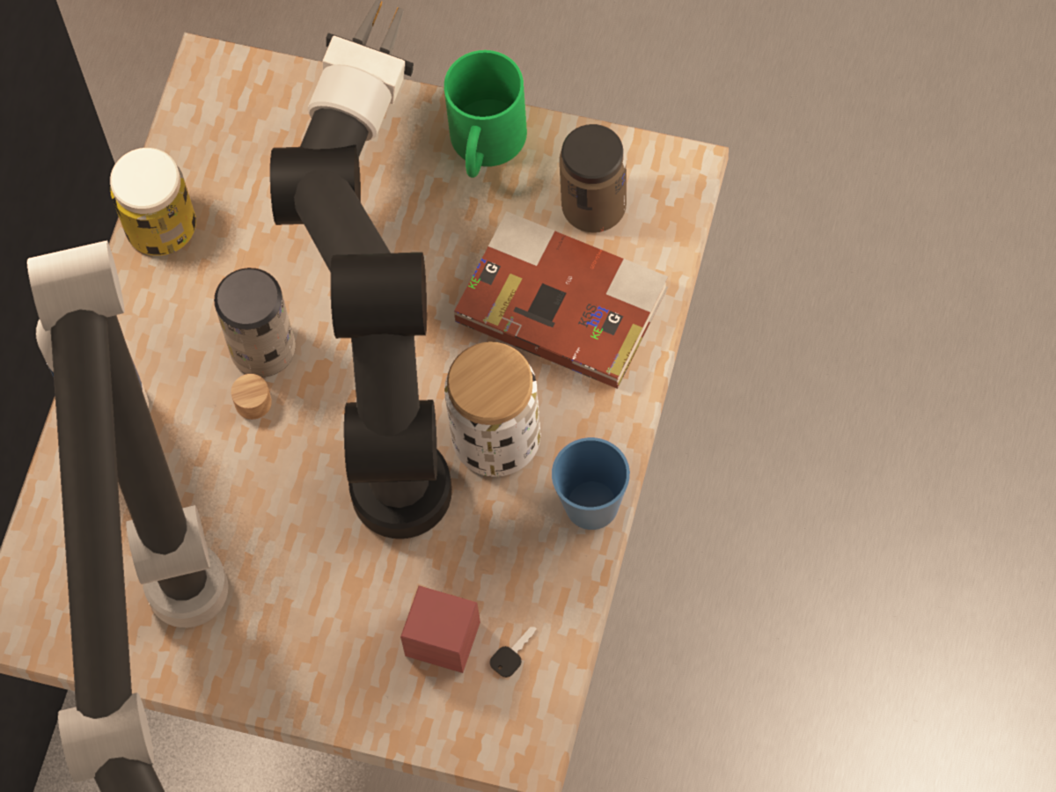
- Does the jar located at (152, 201) sit beyond the 2 metres mark from the camera? Return a boolean.
- True
- The mug located at (485, 109) — depth?
- 2.90 metres.
- depth of the spot at pixel (856, 514)
- 3.69 metres.
- What's the distance from my viewpoint to the key located at (510, 656)?
- 2.66 metres.
- camera to the spot at pixel (678, 362) distance pls
- 3.78 metres.
- What is the distance between the camera and the spot at pixel (913, 696)?
- 3.59 metres.
- Who's farther from the camera here, the spot at pixel (809, 740) or the spot at pixel (247, 404)?
- The spot at pixel (809, 740).
- Where along the depth axis is the spot at pixel (563, 333), counting from the camera?
- 2.77 metres.
